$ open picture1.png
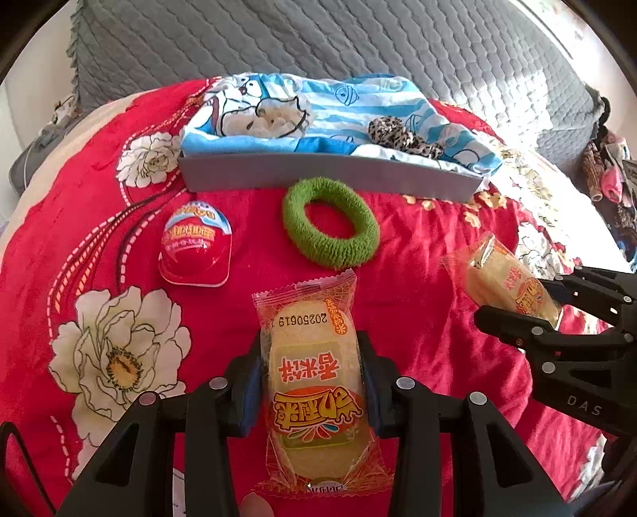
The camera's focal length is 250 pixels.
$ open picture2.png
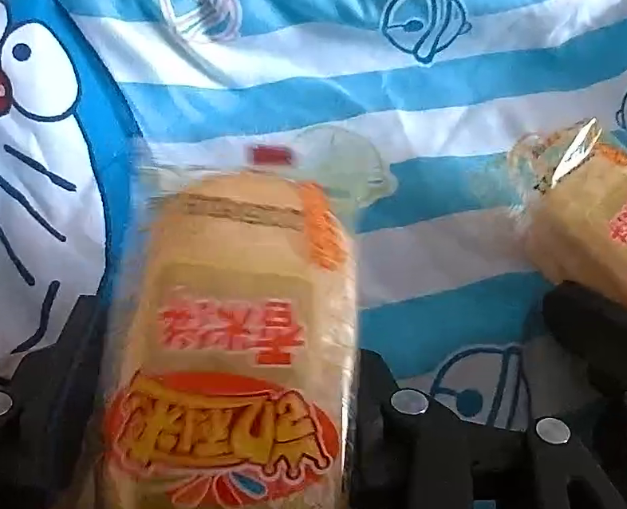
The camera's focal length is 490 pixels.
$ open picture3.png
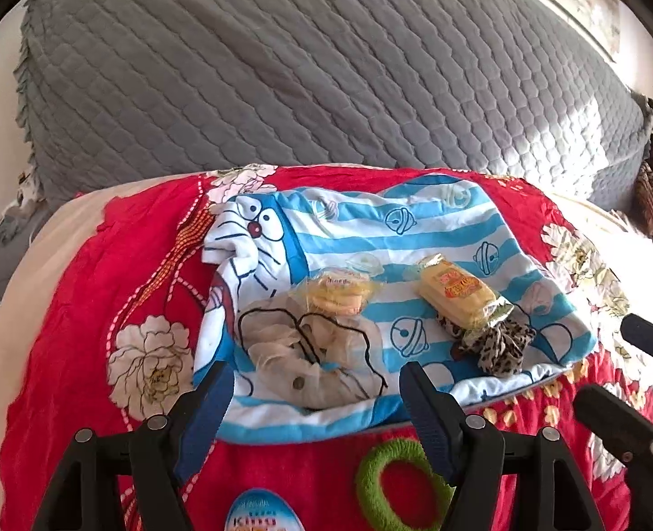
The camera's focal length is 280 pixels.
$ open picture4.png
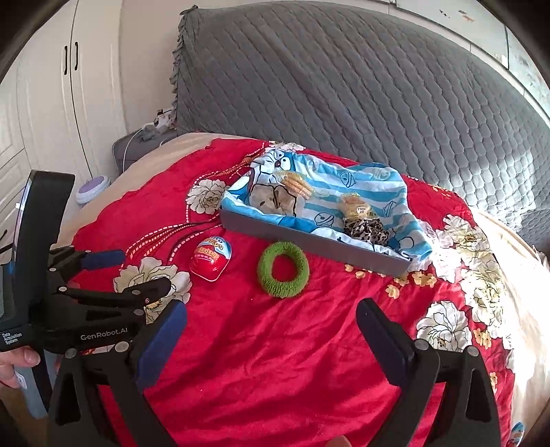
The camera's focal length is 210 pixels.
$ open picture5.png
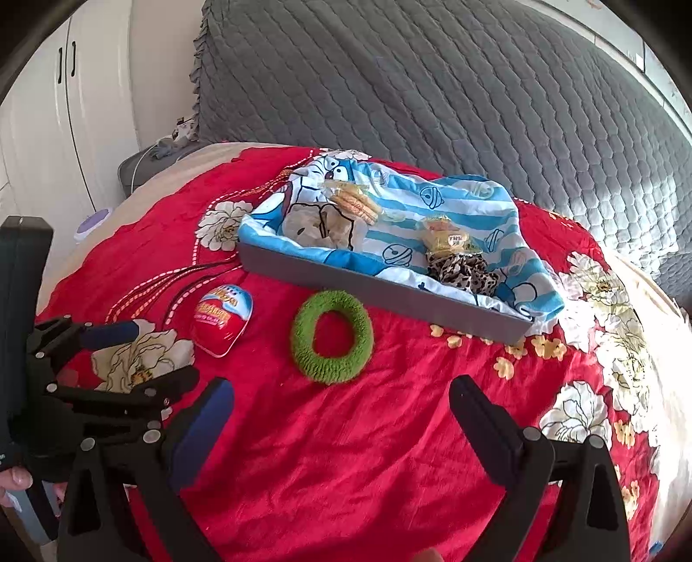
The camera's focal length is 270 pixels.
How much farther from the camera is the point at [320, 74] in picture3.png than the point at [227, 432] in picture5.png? 23.5 cm
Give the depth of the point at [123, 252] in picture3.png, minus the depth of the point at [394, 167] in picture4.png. -30.2 cm
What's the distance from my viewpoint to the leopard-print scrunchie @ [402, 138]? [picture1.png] 20.7 cm
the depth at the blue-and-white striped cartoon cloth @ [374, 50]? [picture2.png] 17.3 cm
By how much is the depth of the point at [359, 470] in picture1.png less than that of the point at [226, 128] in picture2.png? 9.4 cm
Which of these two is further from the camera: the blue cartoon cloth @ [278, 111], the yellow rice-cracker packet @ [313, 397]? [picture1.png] The blue cartoon cloth
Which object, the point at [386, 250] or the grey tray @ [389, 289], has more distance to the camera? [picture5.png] The point at [386, 250]
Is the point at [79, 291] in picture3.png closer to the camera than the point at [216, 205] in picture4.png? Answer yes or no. Yes
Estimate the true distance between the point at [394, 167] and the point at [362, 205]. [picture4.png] 40.6 cm
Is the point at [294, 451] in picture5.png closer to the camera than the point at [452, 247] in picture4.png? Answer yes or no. Yes
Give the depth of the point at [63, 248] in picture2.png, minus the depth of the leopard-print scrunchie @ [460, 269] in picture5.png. -9.6 cm
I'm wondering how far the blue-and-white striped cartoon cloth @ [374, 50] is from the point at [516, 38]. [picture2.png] 6.0 cm
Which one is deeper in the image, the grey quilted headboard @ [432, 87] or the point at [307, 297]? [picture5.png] The grey quilted headboard @ [432, 87]
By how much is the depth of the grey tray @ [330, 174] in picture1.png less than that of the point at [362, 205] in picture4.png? 10.5 cm
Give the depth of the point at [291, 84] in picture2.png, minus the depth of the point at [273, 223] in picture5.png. -12.2 cm
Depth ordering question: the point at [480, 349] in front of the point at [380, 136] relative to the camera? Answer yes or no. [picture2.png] Yes
